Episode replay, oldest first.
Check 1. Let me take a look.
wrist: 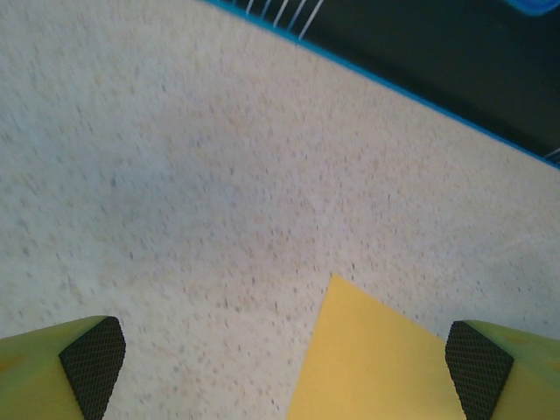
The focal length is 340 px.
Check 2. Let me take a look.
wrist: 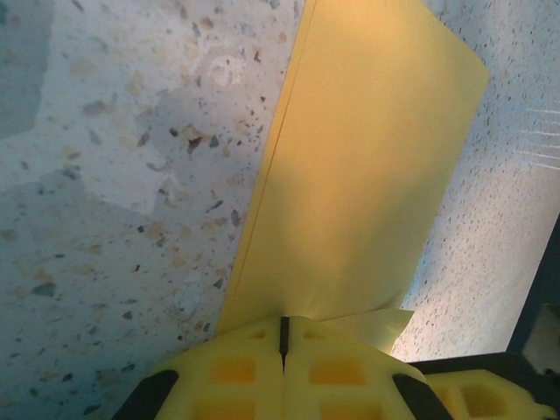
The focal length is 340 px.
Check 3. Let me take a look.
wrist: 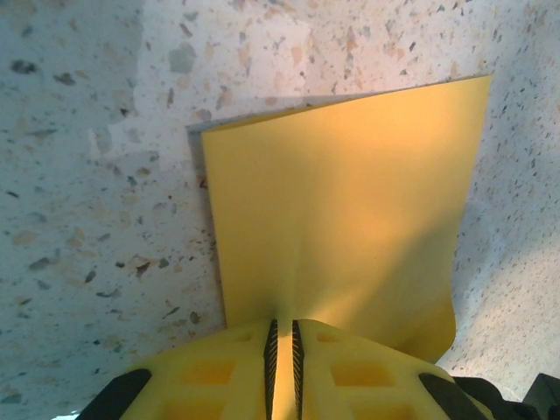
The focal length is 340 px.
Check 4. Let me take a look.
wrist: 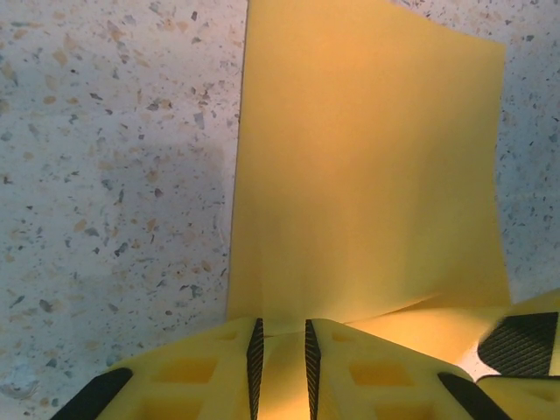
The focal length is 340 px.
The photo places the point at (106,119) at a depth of 0.086 m.
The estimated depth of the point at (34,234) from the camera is 0.083 m.
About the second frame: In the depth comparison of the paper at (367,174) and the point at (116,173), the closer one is the point at (116,173).
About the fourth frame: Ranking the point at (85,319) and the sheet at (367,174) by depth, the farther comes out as the sheet at (367,174).
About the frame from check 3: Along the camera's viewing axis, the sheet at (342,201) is 0.090 m out.
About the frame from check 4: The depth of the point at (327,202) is 0.105 m.
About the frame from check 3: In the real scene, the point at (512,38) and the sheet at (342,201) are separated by 0.078 m, point to point.
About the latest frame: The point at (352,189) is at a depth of 0.108 m.
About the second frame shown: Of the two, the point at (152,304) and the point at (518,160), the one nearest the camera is the point at (152,304).
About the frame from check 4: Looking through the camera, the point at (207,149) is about 0.094 m away.
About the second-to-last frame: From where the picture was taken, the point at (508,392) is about 0.278 m away.
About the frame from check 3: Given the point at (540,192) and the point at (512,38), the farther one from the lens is the point at (540,192).
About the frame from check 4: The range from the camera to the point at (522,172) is 0.129 m.
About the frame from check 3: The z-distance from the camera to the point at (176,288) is 0.073 m.
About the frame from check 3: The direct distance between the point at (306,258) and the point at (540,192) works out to 0.139 m.
